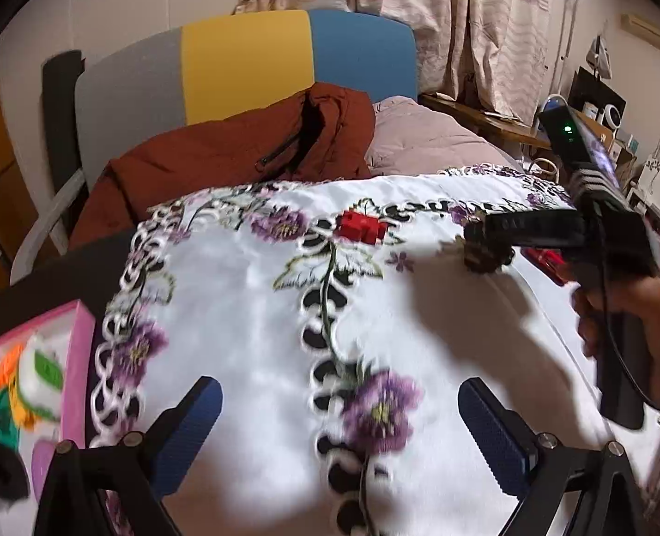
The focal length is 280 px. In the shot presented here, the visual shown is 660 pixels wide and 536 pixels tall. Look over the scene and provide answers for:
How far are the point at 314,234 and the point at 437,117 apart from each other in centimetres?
57.3

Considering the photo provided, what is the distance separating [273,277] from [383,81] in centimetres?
85.6

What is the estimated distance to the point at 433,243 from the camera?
0.291m

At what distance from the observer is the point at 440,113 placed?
645 mm

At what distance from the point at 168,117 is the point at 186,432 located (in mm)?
850

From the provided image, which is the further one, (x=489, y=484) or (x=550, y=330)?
(x=550, y=330)

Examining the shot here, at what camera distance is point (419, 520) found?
0.343 feet

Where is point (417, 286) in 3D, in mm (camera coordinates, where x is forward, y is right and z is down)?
(241, 77, 16)

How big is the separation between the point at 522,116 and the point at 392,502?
5.703 feet

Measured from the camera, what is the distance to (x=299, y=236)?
0.931 ft

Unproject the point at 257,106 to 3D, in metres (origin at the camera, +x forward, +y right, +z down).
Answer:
(0.702, -0.209, -0.466)

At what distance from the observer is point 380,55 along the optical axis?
2.380ft

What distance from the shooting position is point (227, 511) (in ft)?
0.355

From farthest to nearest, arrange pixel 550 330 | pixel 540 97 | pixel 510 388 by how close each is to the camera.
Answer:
1. pixel 540 97
2. pixel 550 330
3. pixel 510 388

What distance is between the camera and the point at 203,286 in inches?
9.15

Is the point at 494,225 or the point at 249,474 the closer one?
the point at 249,474

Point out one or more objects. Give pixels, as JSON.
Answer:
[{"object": "pink plastic tray", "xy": [81, 342]}]

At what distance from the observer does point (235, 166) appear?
1.664 feet
